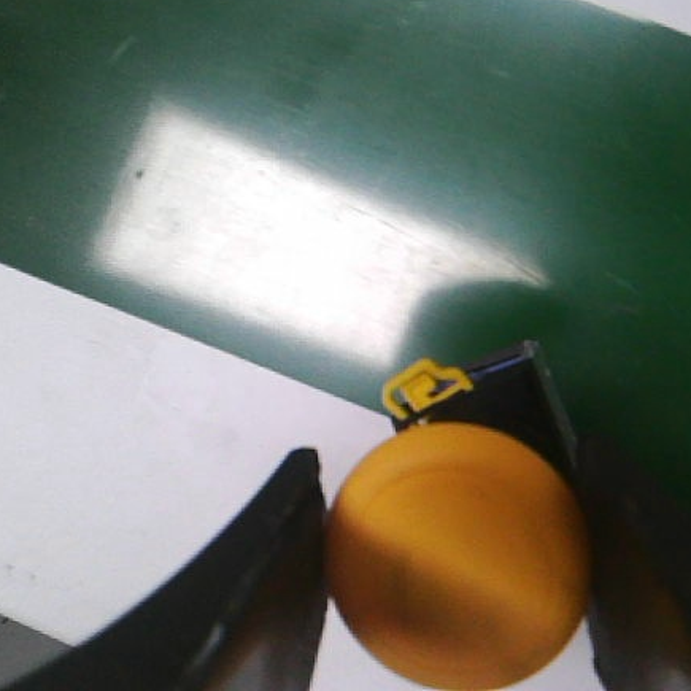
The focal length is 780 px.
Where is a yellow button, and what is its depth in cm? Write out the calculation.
Pixel: (456, 552)
Edges: (326, 556), (588, 556)
Size in the image = 588 - 326 = 262 px
True size: about 3.4 cm
Distance from the camera = focal length * true size / size in the image = 780 * 3.4 / 262 = 10.1 cm
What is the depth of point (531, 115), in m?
0.25
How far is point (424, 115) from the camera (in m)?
0.25
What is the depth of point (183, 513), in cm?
32.4
